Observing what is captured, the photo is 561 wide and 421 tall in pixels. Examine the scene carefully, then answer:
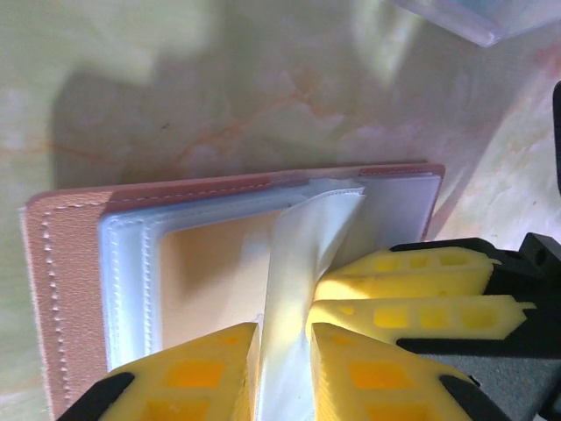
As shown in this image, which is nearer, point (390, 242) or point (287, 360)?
point (287, 360)

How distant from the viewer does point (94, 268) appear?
0.269ft

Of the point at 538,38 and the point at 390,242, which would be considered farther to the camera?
the point at 538,38

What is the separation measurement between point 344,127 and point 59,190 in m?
0.086

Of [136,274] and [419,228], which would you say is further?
[419,228]

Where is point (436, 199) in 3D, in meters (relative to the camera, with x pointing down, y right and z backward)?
(-0.006, 0.081, -0.178)

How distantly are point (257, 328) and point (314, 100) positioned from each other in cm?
6.9

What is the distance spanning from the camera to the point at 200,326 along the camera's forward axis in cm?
10.4

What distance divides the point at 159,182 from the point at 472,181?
0.178 m

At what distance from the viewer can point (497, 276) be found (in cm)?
11.8

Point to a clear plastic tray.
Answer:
[478, 17]

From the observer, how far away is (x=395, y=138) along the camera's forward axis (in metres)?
0.138

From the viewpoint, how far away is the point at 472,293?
12.1 cm

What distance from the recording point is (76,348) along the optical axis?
8.8 centimetres

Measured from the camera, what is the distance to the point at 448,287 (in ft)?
0.400

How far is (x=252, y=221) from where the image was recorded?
0.335 feet

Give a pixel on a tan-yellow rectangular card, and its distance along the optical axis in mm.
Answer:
(206, 276), 99 mm

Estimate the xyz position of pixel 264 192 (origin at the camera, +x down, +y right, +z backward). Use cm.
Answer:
(-0.5, -0.5, -10.4)

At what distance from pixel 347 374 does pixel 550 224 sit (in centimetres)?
37.2
